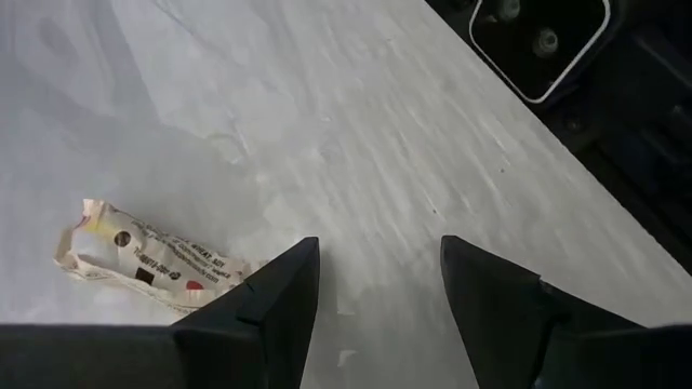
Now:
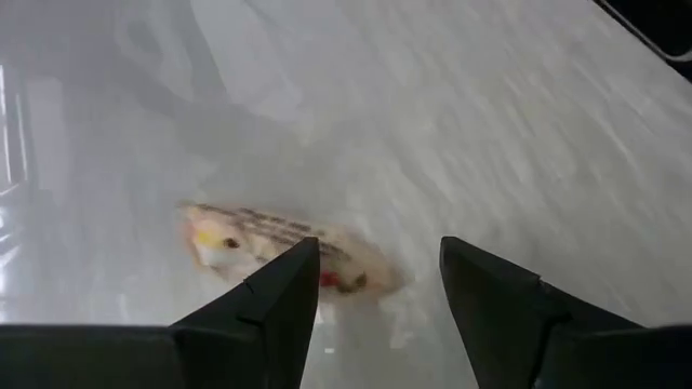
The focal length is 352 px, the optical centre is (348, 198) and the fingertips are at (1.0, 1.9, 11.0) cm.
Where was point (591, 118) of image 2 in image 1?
[463, 152]
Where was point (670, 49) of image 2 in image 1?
[527, 93]
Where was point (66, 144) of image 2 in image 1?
out of view
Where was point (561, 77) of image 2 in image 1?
[438, 111]
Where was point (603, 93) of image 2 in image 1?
[475, 130]
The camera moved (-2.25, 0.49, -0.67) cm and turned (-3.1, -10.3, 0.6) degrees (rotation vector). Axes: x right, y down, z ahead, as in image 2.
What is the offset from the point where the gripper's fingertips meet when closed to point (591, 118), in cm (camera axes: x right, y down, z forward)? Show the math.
In image 1: (463, 152)
Lens distortion: small
Without the rotation = (463, 152) rotated by (3.1, 10.3, -0.6) degrees = (539, 126)
Parallax in x = 539 - 591 = -52 px
Pixels from centre = 539 - 348 = 191 px
Depth = (focal length * move right - pixels from centre * move ahead) / parallax = (352 * (-2.25) - 191 * (-0.67)) / (-52) = (-792 - (-127.97)) / (-52) = -664.03 / (-52) = 12.8 cm
Right of the camera ~ 9.0 cm
Down from the camera ~ -3.0 cm
Offset = (right, down, depth) - fingertips = (9.0, -3.0, 12.8) - (1.0, 1.9, 11.0) = (8.0, -4.9, 1.8) cm
Between the fingers? no
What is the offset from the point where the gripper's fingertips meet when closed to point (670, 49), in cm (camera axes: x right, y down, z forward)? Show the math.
In image 1: (527, 93)
Lens distortion: small
Without the rotation = (527, 93) rotated by (3.1, 10.3, -0.6) degrees = (619, 55)
Parallax in x = 619 - 670 = -51 px
Pixels from centre = 619 - 348 = 271 px
Depth = (focal length * move right - pixels from centre * move ahead) / parallax = (352 * (-2.25) - 271 * (-0.67)) / (-51) = (-792 - (-181.57)) / (-51) = -610.43 / (-51) = 12.0 cm
Right of the camera ~ 11.1 cm
Down from the camera ~ -5.2 cm
Offset = (right, down, depth) - fingertips = (11.1, -5.2, 12.0) - (1.0, 1.9, 11.0) = (10.1, -7.1, 1.0) cm
Between the fingers? no
